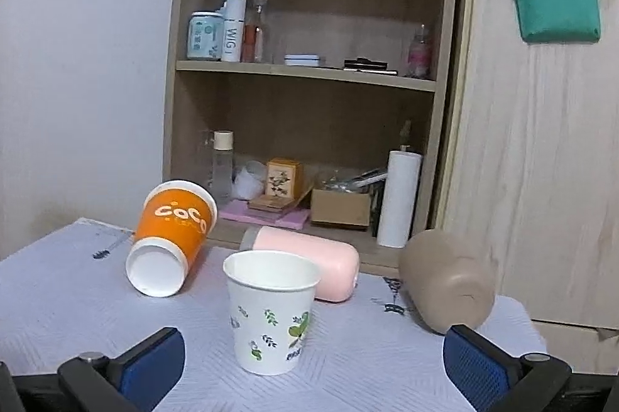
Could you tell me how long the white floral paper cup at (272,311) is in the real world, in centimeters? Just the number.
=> 10.0
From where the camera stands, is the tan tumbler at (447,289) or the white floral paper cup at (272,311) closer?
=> white floral paper cup
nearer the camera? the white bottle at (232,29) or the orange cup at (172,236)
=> orange cup
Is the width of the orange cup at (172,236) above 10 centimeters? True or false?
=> false
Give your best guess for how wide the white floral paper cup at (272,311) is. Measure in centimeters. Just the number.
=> 6.1
